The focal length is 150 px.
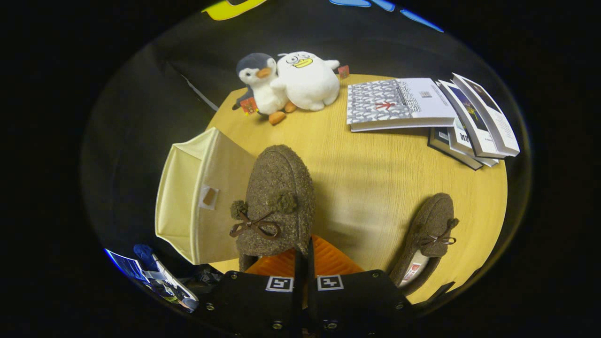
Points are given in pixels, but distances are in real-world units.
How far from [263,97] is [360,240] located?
426 millimetres

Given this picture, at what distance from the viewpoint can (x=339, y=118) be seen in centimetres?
36.9

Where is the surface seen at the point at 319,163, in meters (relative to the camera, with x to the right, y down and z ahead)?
(0.033, -0.020, 0.327)

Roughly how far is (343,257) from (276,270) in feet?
0.16

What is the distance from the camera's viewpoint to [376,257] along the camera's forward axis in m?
0.21

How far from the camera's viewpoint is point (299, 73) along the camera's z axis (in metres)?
0.27

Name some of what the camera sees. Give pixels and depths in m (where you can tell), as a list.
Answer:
- held slipper [276,202]
- wooden worktop [375,187]: 0.275 m
- cream fabric storage box [197,202]

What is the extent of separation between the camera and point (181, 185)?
279 mm

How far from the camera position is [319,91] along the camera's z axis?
0.31m

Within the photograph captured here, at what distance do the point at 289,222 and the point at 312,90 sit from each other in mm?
326

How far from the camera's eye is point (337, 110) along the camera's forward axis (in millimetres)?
383

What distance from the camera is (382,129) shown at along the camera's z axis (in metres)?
0.32

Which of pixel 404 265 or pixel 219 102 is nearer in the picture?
pixel 404 265

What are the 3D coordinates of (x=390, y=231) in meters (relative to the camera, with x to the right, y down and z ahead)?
(0.161, 0.129, 0.230)

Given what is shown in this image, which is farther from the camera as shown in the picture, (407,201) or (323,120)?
(323,120)

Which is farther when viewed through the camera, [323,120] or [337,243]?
[323,120]

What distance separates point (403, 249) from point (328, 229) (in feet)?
0.54

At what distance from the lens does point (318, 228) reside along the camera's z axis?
10.56 inches
